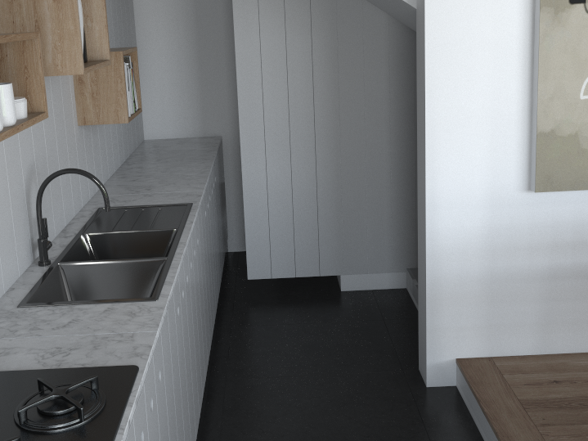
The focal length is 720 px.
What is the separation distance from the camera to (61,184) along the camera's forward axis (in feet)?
10.2

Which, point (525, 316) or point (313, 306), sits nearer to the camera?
point (525, 316)

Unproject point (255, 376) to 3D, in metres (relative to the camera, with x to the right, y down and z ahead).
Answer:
(-0.19, 0.77, 3.67)

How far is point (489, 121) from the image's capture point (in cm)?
317

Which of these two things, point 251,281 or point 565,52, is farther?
point 251,281

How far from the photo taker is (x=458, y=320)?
3.44m

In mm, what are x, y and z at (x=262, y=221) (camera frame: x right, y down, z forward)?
(-199, 3, 4519)

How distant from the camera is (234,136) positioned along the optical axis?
17.2 ft

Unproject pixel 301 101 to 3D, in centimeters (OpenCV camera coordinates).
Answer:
(4, -71, 432)

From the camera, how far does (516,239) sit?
10.9 ft

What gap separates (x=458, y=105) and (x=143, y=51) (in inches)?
106

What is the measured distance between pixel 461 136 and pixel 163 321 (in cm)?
163

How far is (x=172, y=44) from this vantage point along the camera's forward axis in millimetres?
5021

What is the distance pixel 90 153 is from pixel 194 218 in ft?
2.64

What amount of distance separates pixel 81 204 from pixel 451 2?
1.93 meters

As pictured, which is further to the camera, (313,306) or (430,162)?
(313,306)

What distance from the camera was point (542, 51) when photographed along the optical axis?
3.04 meters

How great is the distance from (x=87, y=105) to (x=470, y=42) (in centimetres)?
178

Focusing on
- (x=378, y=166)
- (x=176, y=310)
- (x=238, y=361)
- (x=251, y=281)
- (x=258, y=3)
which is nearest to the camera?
(x=176, y=310)

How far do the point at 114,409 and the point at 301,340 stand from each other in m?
2.38

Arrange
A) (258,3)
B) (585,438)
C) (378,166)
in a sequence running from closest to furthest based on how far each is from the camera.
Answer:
(585,438) < (258,3) < (378,166)

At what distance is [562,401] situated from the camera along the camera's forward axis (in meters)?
3.11

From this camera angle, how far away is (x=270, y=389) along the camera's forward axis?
355cm
